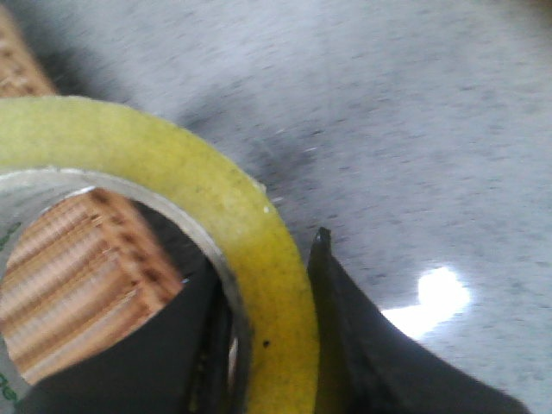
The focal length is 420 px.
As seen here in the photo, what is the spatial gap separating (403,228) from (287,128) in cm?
8.8

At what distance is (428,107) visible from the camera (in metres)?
0.24

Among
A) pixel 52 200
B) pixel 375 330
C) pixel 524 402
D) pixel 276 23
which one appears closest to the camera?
pixel 375 330

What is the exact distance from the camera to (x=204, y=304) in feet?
0.28

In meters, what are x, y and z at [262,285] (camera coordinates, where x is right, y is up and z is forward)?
(-0.003, -0.022, 0.095)

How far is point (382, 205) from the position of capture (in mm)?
239

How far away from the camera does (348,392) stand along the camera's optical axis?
7.0 centimetres

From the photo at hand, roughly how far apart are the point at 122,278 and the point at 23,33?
0.610 ft

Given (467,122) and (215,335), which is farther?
(467,122)

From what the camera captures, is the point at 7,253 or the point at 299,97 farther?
the point at 299,97

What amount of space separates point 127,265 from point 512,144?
0.733ft

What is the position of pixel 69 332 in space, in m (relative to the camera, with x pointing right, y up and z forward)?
(-0.119, -0.083, 0.244)

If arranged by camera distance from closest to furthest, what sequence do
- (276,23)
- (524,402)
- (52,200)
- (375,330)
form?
(375,330), (52,200), (524,402), (276,23)

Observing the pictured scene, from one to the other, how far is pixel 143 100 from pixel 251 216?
20.3 centimetres

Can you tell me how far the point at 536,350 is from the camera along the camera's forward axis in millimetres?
218

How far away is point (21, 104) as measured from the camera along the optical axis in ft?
0.29

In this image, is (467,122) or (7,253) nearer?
(7,253)

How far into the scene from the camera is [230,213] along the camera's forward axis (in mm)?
94

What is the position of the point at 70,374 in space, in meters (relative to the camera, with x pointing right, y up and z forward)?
(-0.030, -0.027, 0.062)

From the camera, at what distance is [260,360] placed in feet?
0.31

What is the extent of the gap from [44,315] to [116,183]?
0.663ft

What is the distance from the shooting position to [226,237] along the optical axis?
0.307 ft

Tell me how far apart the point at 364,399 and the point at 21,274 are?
25.4 cm
